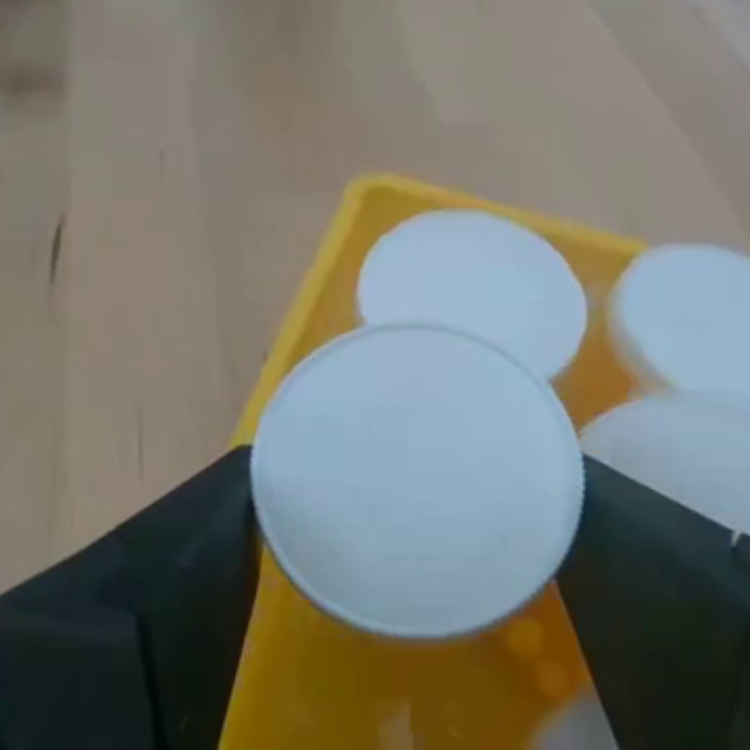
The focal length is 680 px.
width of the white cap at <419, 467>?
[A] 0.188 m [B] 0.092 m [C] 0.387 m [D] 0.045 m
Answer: D
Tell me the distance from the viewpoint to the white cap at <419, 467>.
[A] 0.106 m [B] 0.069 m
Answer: A
